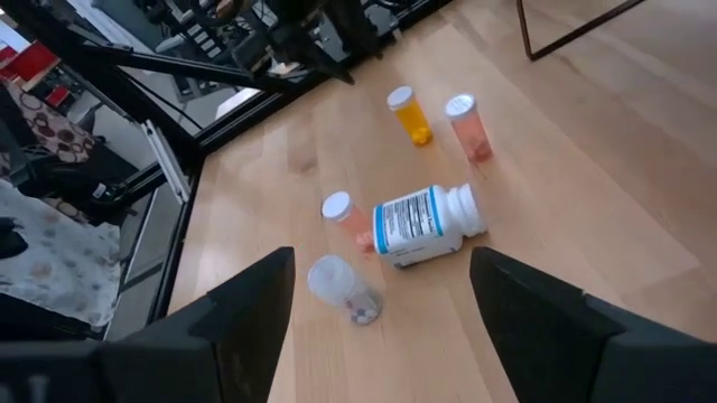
1. the move from the small orange bottle seen at (401, 100) to the white bottle seen at (424, 222) in camera left/right, up/down, forward/back?
right 0.8 centimeters, down 11.2 centimeters, back 7.2 centimeters
2. Which way — left or right — should the gripper slide to avoid the pink bottle seen at (462, 110)?
left
3. Say the robot moves its gripper 8.6 centimeters forward in the direction it's pointing. Would the fingertips end up short of where they'd be level with the pink bottle seen at (462, 110)?
yes
